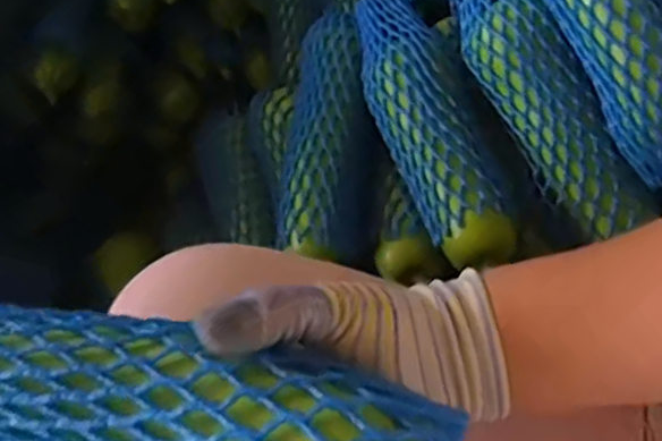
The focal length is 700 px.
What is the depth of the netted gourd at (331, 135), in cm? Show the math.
Opposite edges: (340, 11), (320, 259)
True size ≈ 21.5 cm
Apparent size = √((340 - 320)² + (259 - 11)²) = 249 px
Depth = focal length × true size / apparent size = 700 × 21.5 / 249 = 60.4 cm
